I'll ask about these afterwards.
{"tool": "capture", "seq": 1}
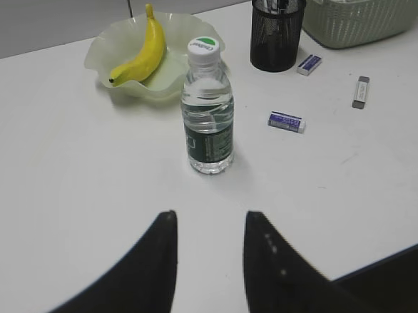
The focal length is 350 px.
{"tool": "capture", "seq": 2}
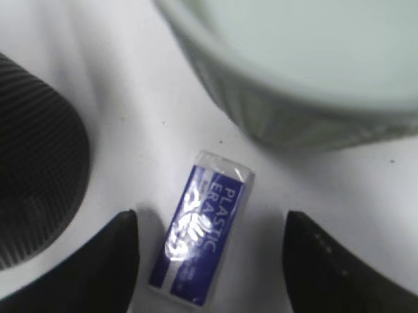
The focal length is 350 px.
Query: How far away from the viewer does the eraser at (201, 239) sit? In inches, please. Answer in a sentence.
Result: The depth is 4.9 inches.
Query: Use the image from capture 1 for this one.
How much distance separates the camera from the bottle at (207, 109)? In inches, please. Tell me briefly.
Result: 14.3 inches, roughly.
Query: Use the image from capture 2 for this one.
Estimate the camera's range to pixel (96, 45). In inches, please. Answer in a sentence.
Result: I'd estimate 5.6 inches.
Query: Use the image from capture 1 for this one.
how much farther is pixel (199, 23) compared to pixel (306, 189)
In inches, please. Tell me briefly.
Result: Looks like 6.7 inches.
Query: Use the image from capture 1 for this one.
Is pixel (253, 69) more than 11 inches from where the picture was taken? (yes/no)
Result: Yes.
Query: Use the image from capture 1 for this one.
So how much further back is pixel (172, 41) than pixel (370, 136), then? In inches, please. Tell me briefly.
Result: Looks like 5.7 inches.
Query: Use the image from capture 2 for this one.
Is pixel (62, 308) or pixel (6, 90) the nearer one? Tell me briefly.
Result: Should be pixel (62, 308).
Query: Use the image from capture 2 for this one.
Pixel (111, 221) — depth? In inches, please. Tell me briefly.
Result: Approximately 4.3 inches.
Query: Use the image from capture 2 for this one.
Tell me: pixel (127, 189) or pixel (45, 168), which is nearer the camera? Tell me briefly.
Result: Closer: pixel (45, 168)
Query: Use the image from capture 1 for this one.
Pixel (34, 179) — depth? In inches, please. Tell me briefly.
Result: Depth: 17.7 inches.
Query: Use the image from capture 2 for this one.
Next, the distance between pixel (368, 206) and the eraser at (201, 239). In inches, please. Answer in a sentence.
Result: I get 2.4 inches.
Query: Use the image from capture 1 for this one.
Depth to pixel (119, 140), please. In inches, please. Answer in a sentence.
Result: Its depth is about 19.2 inches.
